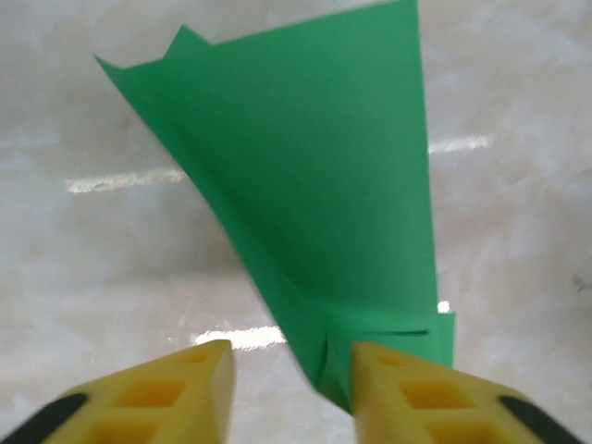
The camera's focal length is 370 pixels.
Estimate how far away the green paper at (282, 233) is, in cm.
13.1
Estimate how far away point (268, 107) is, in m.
0.119
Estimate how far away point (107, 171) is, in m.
0.121
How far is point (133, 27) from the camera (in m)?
0.112
